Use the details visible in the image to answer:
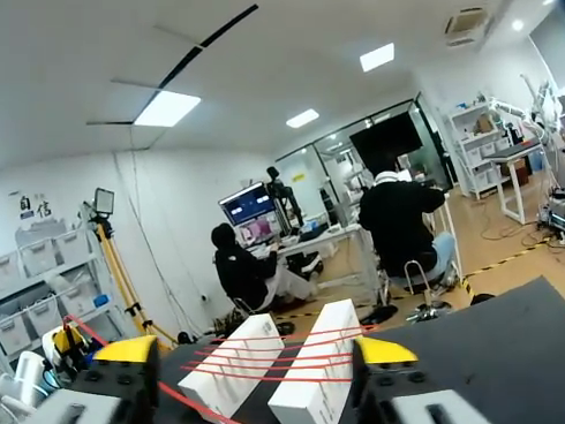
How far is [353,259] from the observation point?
11.580 ft

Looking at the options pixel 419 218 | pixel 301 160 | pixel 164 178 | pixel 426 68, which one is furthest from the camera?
pixel 301 160

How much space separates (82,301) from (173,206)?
2.01 meters

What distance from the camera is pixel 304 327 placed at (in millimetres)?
2083

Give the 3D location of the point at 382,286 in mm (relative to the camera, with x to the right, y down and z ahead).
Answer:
(950, 669, 2073)

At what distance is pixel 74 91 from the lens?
121.9cm

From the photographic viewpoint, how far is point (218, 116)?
3258mm

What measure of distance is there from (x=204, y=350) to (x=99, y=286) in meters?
1.78

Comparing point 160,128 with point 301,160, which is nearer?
point 160,128

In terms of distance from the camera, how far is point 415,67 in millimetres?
3542

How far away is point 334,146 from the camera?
5.66 m

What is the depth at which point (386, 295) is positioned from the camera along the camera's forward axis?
1.96 metres

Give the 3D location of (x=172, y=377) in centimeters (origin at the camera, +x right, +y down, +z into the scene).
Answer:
(-32.2, 49.4, 55.1)

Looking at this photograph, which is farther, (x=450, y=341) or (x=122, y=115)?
(x=122, y=115)

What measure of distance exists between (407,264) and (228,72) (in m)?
2.44

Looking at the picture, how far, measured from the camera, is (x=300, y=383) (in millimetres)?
277

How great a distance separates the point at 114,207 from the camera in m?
2.30

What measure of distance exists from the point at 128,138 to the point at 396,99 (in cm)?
550.1

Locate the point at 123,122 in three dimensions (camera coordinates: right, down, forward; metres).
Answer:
(-1.680, -1.031, 2.118)

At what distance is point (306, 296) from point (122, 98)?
8.824ft

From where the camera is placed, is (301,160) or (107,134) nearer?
(107,134)

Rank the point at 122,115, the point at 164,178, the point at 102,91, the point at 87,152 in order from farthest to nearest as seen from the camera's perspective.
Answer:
the point at 164,178 > the point at 87,152 > the point at 122,115 > the point at 102,91

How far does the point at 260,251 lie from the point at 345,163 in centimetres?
394.2
